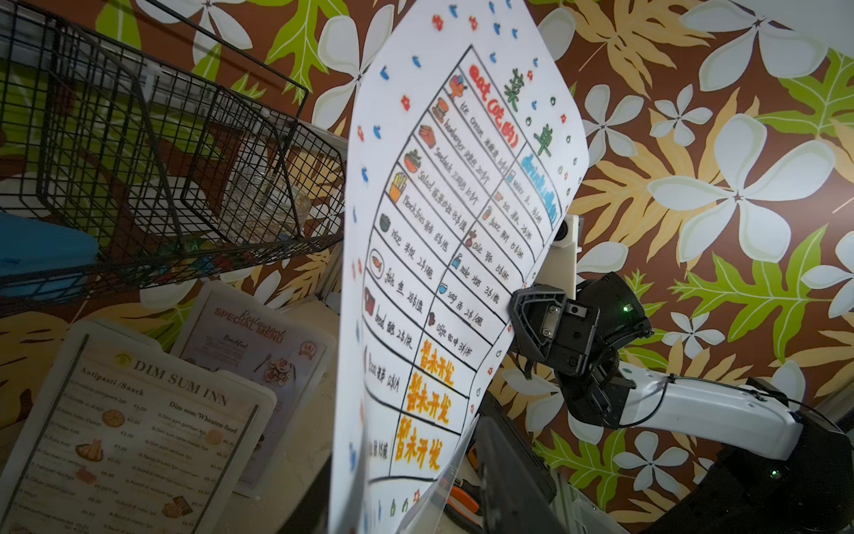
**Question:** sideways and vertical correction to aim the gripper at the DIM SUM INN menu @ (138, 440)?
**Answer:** left 0.247 meters, down 0.155 meters

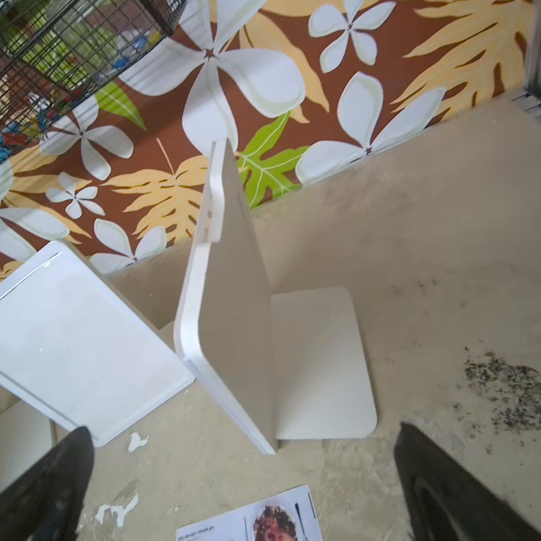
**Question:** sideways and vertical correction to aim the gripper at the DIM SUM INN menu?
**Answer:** right 0.033 meters, down 0.208 meters

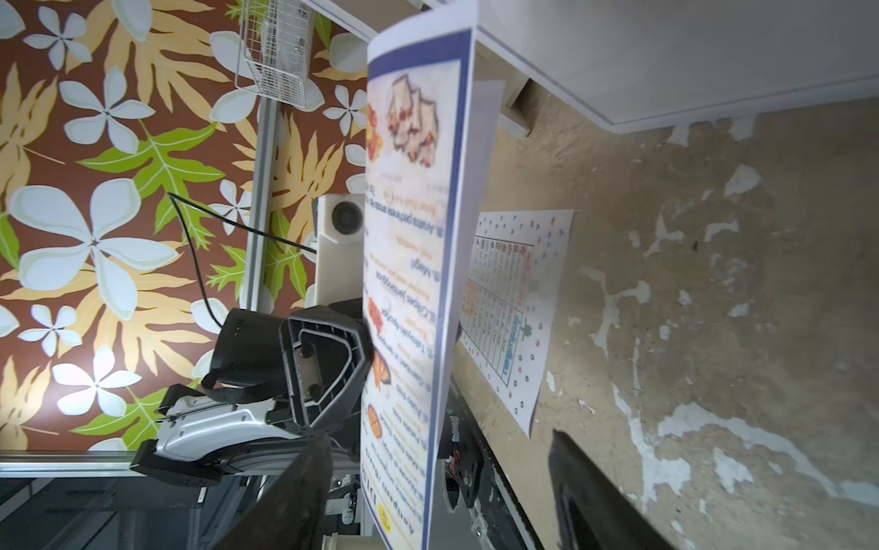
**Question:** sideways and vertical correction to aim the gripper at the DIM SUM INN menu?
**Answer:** left 0.002 meters, up 0.087 meters

